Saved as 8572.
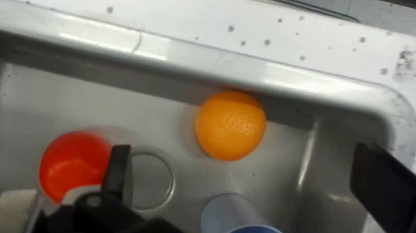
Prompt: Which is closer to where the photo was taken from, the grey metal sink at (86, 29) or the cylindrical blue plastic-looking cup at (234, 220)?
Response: the grey metal sink

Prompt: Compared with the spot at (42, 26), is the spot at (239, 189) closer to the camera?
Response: no

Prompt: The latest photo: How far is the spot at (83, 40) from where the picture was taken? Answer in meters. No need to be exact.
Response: about 0.19 m

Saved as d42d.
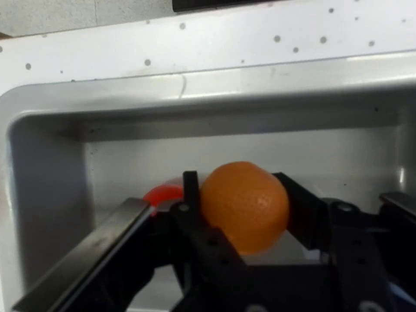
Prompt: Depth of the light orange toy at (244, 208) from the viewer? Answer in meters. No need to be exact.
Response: about 0.13 m

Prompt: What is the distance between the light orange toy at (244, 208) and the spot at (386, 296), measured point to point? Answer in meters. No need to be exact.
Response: about 0.06 m

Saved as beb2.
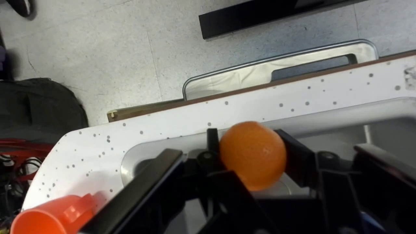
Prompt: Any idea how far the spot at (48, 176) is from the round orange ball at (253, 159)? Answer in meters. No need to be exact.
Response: about 0.22 m

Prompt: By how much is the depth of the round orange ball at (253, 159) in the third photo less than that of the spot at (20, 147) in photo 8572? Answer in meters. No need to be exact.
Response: 0.12 m

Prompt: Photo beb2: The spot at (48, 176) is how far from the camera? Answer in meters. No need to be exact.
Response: about 0.24 m

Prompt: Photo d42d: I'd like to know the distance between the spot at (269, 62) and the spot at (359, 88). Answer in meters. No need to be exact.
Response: about 0.04 m

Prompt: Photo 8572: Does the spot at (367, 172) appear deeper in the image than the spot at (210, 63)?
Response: no

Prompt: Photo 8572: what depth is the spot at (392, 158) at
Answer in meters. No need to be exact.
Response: about 0.15 m

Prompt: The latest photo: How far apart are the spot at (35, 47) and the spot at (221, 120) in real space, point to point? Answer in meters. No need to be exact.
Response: about 1.00 m

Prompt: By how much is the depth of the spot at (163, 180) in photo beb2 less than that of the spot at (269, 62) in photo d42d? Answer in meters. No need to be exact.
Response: 0.04 m

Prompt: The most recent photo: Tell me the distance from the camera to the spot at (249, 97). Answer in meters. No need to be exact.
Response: about 0.19 m

